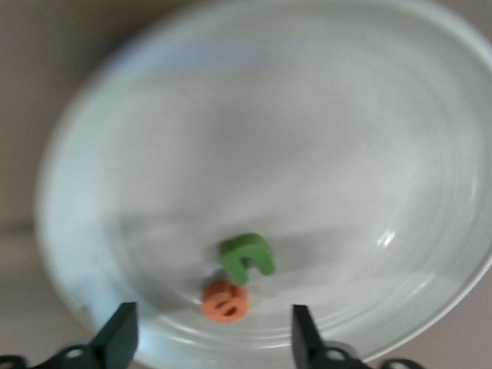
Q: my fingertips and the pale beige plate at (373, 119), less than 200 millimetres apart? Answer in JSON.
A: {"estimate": true}
